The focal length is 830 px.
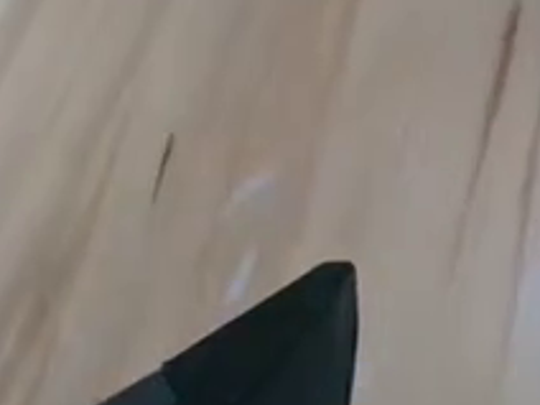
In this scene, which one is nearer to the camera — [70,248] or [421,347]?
[421,347]

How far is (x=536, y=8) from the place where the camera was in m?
0.173

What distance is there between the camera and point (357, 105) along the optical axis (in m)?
0.177

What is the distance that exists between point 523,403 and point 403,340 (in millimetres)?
26

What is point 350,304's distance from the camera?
4.23 inches

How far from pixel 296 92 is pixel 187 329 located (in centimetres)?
5.4

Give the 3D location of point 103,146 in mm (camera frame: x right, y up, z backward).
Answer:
(-34, 12, -189)

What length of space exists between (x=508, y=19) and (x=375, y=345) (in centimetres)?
7.5

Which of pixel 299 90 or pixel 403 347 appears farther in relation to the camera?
pixel 299 90

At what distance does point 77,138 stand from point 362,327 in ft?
0.245

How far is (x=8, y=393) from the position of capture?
0.178m

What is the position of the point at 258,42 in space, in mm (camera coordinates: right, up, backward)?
(-2, 35, -188)

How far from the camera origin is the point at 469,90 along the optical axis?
0.564 feet

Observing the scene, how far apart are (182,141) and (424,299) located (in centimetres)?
6.2

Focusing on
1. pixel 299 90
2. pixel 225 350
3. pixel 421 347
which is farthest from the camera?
pixel 299 90

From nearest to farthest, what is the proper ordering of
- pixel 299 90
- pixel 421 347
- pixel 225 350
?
1. pixel 225 350
2. pixel 421 347
3. pixel 299 90

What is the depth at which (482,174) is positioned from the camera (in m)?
0.166

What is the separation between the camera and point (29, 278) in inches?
7.27

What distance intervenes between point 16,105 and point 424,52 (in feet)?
0.293

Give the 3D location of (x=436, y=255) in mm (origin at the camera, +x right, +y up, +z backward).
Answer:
(33, -11, -164)

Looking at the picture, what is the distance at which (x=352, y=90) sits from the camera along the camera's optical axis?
0.179m

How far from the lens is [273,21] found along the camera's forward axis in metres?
0.188
